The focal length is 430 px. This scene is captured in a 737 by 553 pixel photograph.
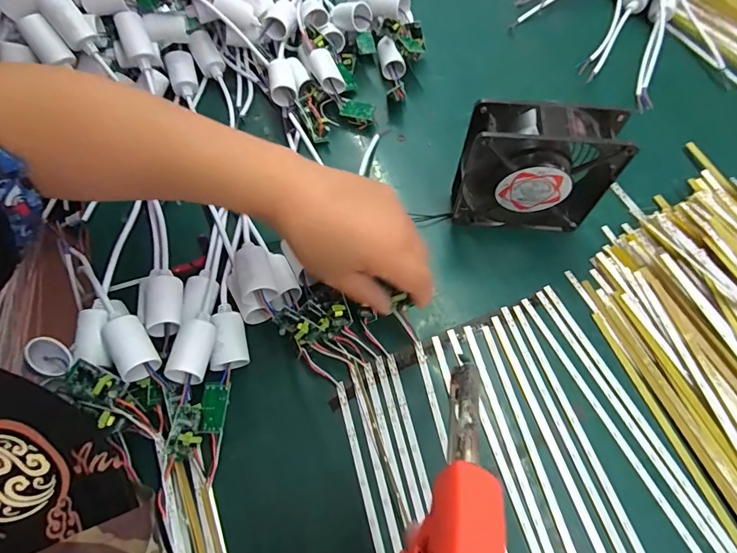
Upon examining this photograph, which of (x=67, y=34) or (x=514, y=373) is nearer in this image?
(x=514, y=373)

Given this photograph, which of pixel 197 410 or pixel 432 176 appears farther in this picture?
pixel 432 176

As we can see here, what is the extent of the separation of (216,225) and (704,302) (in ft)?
1.399

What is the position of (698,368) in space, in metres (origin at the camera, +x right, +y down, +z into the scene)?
(0.265, 0.074, 0.348)

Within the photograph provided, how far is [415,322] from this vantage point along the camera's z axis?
1.233 feet

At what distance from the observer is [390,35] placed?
0.501 meters

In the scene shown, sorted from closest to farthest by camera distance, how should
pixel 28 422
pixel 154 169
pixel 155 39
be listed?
1. pixel 28 422
2. pixel 154 169
3. pixel 155 39

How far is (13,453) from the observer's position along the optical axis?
0.785 ft

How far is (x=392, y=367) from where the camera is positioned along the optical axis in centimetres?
36.0

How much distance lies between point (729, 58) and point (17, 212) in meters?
0.741

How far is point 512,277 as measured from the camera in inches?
15.67

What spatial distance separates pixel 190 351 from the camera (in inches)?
12.60

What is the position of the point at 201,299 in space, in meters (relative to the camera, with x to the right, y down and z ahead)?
(-0.137, 0.019, 0.355)

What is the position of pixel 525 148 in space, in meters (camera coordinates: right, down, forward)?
(0.126, -0.103, 0.348)

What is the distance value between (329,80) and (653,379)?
0.419 meters

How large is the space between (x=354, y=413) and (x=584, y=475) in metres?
0.179

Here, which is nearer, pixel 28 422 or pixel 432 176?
pixel 28 422

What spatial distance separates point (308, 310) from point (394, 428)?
0.378 feet

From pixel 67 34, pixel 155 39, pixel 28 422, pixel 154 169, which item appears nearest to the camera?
pixel 28 422

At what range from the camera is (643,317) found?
37.4cm

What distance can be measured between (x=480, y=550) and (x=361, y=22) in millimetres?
515

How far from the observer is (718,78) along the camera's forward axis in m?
0.509

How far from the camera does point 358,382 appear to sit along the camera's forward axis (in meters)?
0.354
